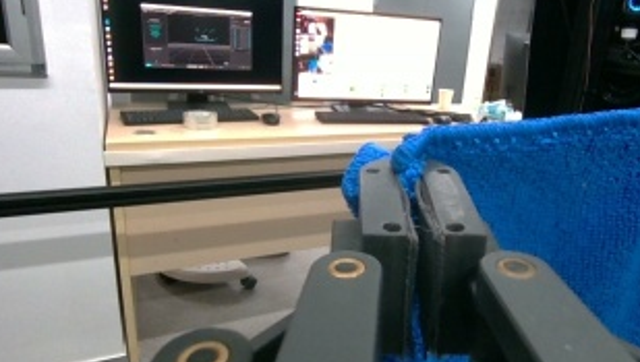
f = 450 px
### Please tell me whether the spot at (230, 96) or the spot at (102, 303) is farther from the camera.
spot at (230, 96)

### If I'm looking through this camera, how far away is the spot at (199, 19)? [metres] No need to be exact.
1.5

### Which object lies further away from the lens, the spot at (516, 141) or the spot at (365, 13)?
spot at (365, 13)

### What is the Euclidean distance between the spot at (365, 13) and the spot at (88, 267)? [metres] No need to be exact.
1.3

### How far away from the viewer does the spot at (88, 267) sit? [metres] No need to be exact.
1.3

